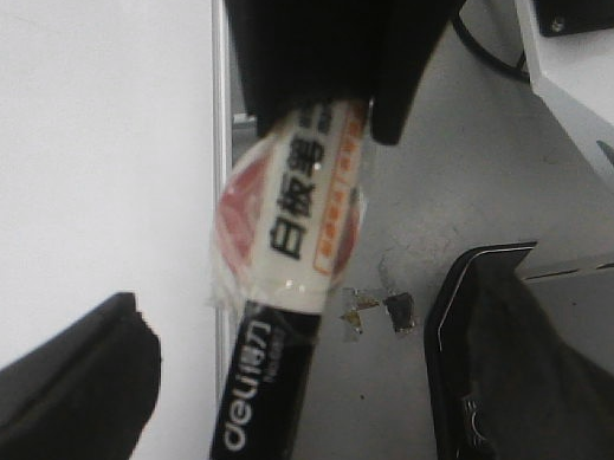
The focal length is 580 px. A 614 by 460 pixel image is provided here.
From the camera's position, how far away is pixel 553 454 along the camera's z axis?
0.085 m

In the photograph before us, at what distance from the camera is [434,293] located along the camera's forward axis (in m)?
1.086

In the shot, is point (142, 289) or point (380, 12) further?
point (142, 289)

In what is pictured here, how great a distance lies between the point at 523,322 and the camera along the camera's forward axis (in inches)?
3.85

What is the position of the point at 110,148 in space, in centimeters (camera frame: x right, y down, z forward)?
(-12.6, -5.2, 37.2)

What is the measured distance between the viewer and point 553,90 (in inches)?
15.56

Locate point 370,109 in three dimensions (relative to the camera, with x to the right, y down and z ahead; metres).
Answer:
(0.012, -0.022, 0.106)

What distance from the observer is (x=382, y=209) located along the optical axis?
1.142m

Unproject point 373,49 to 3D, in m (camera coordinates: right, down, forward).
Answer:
(0.011, -0.030, 0.095)

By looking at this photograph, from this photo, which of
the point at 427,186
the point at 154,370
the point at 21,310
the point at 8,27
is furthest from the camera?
the point at 427,186

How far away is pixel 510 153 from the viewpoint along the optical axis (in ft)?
3.761

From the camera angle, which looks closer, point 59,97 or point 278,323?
point 278,323

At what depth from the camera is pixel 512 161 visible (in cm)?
114.0

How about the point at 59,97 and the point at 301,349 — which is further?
the point at 59,97

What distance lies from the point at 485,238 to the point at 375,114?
3.455 feet

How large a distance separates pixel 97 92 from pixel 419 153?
0.874 metres

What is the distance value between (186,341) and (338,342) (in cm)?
72.1

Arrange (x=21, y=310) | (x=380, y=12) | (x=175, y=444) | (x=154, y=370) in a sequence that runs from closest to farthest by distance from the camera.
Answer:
(x=380, y=12), (x=154, y=370), (x=21, y=310), (x=175, y=444)

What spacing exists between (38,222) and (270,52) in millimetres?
271

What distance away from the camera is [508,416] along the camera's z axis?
0.101 m

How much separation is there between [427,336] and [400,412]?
140 mm

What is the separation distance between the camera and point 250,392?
0.103 m

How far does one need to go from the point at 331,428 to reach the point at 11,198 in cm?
84.0
